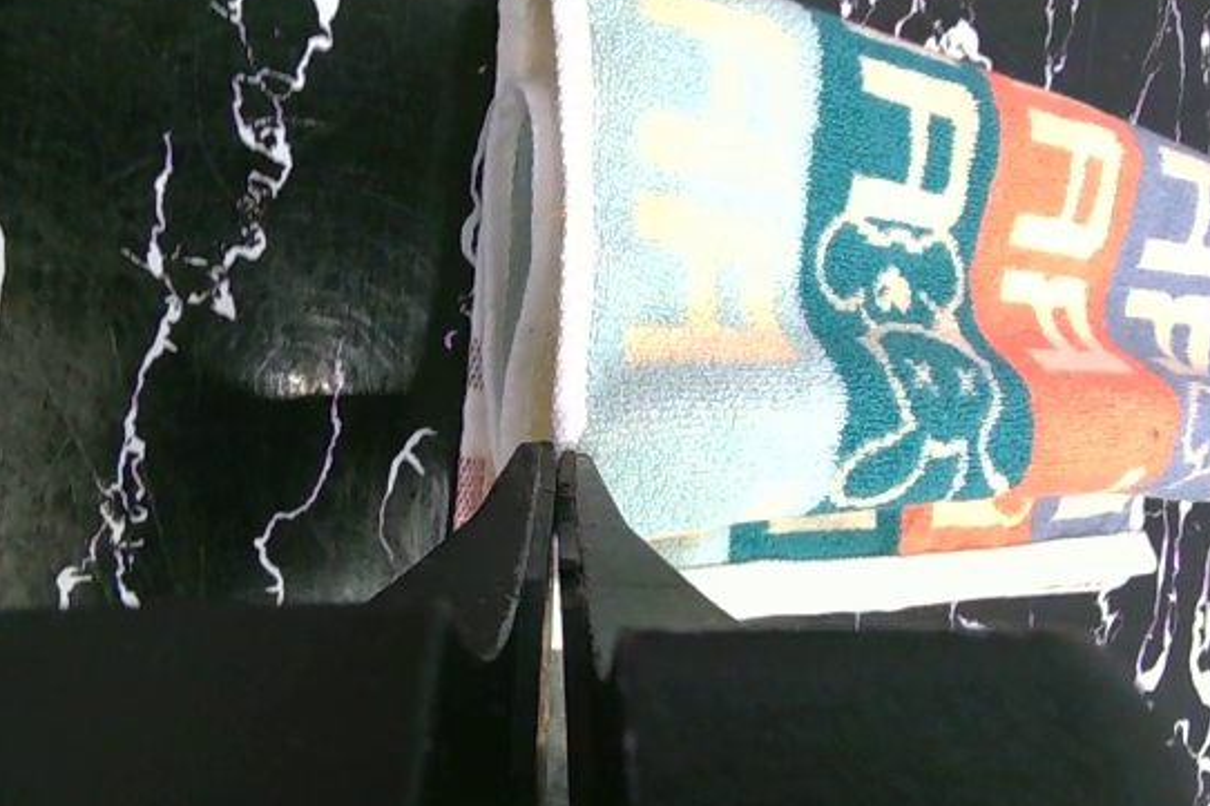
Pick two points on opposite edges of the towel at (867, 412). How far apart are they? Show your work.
Actual size: about 14.2 cm
Opposite edges: (841, 610), (915, 48)
Size in the image = sqrt((915 - 841)^2 + (610 - 48)^2) = 567 px
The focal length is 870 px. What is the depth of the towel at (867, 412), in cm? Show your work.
Distance from the camera = focal length * actual size / size in the image = 870 * 14.2 / 567 = 21.8 cm
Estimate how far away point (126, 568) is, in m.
0.156
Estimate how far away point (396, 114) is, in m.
0.174
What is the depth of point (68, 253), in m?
0.149
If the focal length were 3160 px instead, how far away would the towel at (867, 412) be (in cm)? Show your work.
Distance from the camera = focal length * actual size / size in the image = 3160 * 14.2 / 567 = 79.1 cm
